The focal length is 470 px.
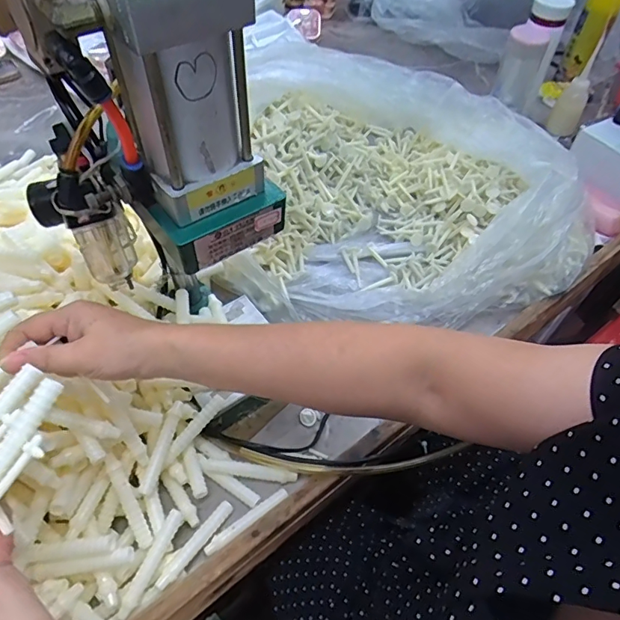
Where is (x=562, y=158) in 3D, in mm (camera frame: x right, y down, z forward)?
(327, -197, 609)

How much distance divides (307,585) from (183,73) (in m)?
0.515

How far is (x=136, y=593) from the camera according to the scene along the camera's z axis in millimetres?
415

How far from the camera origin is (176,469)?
48.6cm

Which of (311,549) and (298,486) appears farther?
(311,549)

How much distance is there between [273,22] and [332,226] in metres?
0.666

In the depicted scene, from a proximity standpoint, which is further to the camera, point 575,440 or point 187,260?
point 187,260

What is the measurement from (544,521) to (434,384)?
4.59 inches

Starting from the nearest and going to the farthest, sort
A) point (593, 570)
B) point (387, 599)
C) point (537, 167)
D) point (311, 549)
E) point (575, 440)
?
point (593, 570) < point (575, 440) < point (387, 599) < point (311, 549) < point (537, 167)

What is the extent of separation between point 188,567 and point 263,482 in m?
0.104

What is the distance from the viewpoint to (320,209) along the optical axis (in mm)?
708

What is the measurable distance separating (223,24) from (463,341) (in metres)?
0.259

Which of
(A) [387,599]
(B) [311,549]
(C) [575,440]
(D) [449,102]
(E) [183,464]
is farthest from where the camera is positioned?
(D) [449,102]

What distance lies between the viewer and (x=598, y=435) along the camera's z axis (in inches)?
9.69

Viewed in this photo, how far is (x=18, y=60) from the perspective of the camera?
1031mm

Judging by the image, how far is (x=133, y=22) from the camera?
0.756ft

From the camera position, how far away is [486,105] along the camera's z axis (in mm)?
714

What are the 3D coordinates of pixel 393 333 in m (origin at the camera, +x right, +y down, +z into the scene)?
(0.065, 0.018, 0.370)

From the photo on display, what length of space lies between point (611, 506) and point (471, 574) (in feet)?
0.261

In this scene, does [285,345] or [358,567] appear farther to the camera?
[358,567]

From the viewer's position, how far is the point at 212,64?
0.275 m

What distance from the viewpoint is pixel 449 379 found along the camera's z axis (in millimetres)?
341

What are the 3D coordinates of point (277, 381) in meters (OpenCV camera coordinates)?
(-0.025, 0.056, 0.371)
